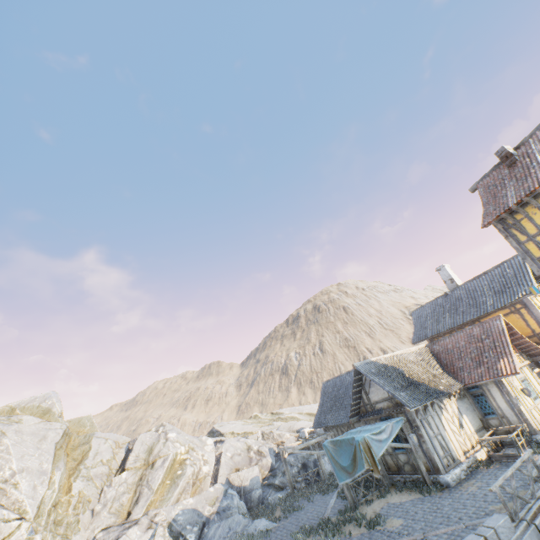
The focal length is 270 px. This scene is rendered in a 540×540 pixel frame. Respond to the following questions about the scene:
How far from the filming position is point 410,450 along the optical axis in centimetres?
1380

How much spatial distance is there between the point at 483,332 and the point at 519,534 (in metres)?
11.7

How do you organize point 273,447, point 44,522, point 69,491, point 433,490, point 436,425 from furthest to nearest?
1. point 273,447
2. point 69,491
3. point 44,522
4. point 436,425
5. point 433,490

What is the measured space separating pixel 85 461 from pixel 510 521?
25.3m

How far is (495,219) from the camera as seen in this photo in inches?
503

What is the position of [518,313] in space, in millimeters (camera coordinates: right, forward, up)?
(17069, 18547, -2985)

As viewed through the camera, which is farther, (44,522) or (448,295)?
(448,295)

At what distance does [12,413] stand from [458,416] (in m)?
31.7

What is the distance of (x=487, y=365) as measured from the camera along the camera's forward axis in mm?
15789

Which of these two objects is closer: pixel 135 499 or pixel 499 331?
pixel 499 331

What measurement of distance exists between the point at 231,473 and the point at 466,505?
17114 millimetres

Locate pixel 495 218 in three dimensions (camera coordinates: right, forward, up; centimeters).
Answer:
(1061, 1269, 244)

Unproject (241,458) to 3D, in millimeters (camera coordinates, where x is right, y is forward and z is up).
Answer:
(-2468, 23578, -16468)

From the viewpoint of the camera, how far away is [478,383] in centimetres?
1573

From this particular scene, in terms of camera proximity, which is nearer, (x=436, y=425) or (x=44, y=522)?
(x=436, y=425)

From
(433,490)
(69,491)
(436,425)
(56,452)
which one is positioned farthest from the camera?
(56,452)

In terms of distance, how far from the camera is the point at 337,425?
19734 millimetres

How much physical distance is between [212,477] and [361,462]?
47.3ft

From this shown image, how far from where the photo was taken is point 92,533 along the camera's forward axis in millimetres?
16344

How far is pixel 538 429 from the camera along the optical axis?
14094mm

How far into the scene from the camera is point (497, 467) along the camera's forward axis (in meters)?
12.9

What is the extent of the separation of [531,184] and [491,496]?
12.9 metres

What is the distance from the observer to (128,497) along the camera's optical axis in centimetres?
1841
